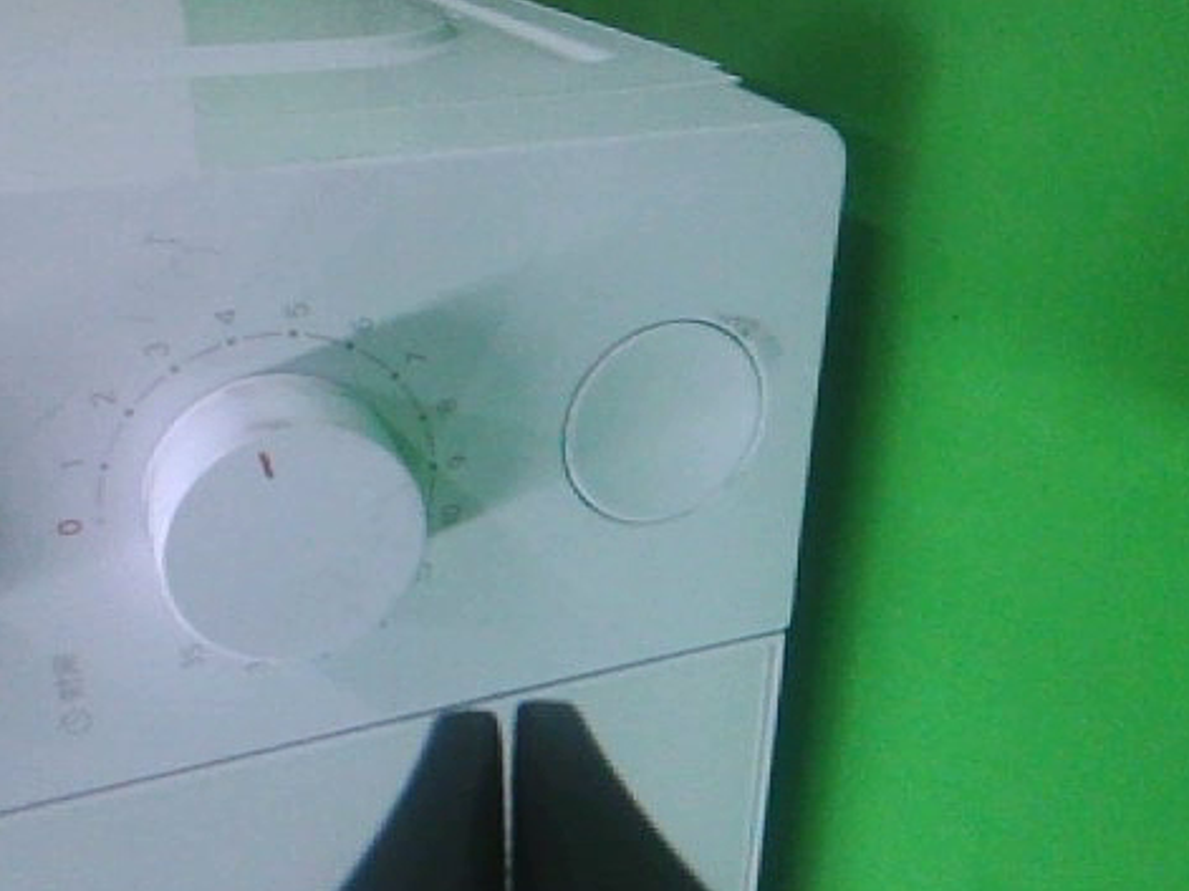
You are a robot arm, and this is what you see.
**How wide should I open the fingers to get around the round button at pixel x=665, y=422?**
3.4 cm

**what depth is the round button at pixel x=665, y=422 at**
19.5 cm

